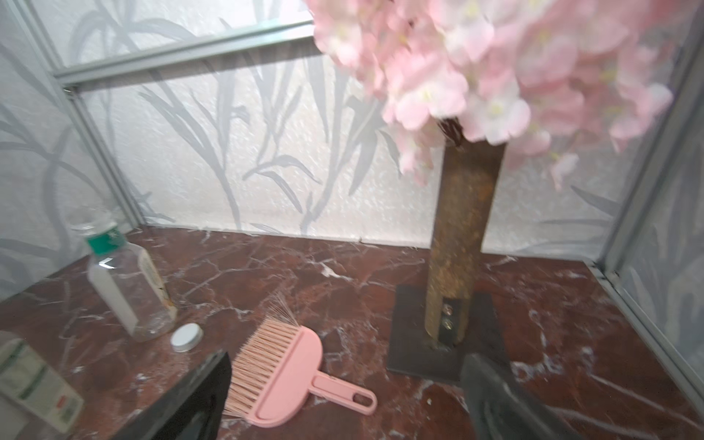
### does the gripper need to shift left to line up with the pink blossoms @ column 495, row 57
no

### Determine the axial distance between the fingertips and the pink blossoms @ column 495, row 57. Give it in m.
0.094

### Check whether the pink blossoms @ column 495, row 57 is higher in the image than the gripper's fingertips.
yes

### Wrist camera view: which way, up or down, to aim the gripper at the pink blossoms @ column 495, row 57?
up

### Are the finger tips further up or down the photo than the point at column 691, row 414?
up

